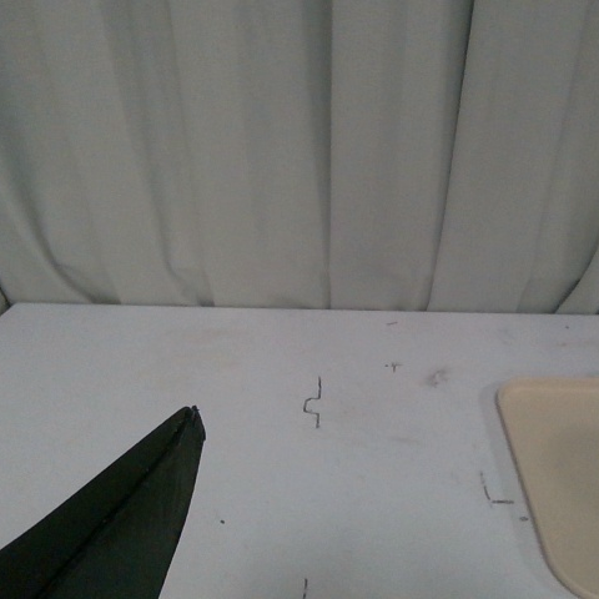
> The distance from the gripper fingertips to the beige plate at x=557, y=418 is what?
about 40.6cm
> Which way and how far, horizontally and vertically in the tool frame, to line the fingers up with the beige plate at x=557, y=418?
18.2cm to the right, 24.8cm down
